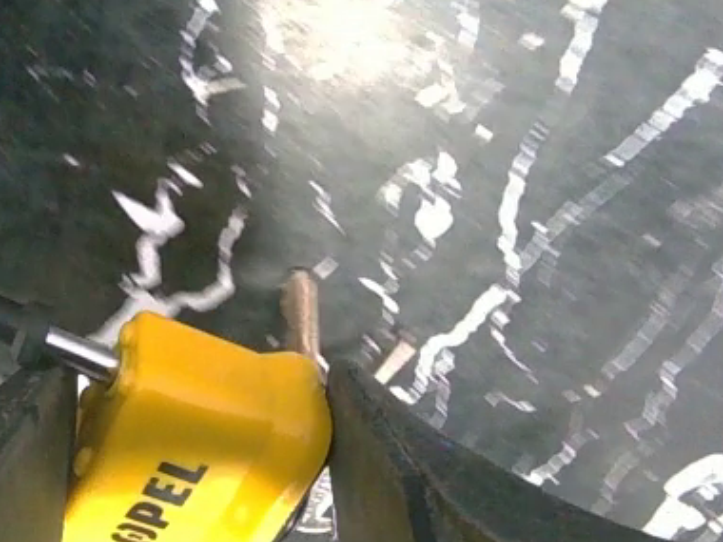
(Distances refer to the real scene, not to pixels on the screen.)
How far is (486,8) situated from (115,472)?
98mm

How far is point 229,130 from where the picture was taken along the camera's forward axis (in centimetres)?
14.4

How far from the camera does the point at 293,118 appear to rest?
147 mm

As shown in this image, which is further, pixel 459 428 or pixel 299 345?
pixel 459 428

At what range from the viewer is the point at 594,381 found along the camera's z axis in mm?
221

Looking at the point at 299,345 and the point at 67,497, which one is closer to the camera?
the point at 67,497

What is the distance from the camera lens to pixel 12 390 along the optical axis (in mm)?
114

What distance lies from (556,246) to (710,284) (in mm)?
46

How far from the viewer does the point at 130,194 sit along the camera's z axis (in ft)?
0.48

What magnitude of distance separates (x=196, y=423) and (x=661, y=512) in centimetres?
19.8

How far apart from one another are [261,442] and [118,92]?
62 mm

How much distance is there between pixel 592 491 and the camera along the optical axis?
0.843 feet

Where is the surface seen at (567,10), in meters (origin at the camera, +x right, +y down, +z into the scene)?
(0.034, -0.045, 0.150)

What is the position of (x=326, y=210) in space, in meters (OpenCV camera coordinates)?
(-0.007, -0.012, 0.161)

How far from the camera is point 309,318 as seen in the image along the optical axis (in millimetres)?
173

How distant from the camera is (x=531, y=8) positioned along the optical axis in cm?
14.7

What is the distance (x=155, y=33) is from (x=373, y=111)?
0.04 m

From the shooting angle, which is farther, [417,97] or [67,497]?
[417,97]

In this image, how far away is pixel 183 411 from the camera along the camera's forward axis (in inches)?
4.83

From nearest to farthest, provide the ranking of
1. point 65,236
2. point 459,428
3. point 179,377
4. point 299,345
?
1. point 179,377
2. point 65,236
3. point 299,345
4. point 459,428

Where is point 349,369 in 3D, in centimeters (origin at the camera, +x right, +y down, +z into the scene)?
(-0.3, 1.6, 13.3)

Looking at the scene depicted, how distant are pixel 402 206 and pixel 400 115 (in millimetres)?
21

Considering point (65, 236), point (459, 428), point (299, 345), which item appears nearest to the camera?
point (65, 236)
